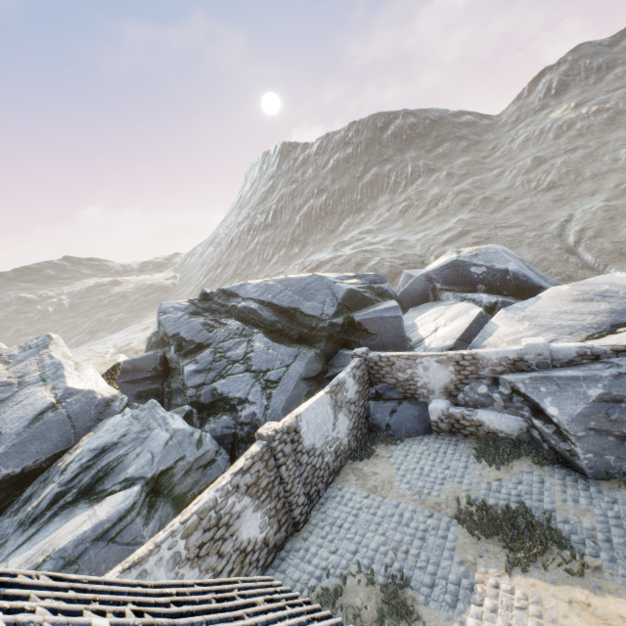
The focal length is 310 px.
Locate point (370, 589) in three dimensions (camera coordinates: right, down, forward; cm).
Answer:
(134, 646, 732)

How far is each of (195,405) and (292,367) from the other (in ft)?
16.0

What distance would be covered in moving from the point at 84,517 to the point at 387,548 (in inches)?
340

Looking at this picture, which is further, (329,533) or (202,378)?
(202,378)

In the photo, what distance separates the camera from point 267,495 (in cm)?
866

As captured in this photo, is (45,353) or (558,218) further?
(558,218)

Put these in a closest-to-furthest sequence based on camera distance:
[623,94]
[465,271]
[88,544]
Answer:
[88,544] → [465,271] → [623,94]

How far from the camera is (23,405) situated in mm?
13109

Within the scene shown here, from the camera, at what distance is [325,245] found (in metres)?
74.9

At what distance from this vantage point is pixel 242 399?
524 inches

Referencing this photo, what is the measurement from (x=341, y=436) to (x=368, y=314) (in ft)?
20.9

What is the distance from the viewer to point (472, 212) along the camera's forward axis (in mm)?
48812

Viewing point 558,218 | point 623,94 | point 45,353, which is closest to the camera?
point 45,353

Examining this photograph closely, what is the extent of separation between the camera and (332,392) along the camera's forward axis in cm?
1152

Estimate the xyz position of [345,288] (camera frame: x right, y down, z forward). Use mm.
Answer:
(1863, -1418, 17797)

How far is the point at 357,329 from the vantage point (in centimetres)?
1614

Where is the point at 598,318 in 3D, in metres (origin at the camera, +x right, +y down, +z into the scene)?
(11.67, 0.22, 12.81)

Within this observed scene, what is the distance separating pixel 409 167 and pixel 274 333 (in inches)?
2933

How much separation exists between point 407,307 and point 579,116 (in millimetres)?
68202

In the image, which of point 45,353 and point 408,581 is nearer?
point 408,581

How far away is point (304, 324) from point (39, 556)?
40.5ft

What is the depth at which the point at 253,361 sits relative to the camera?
1466cm

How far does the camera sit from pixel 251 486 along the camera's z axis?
27.1 feet
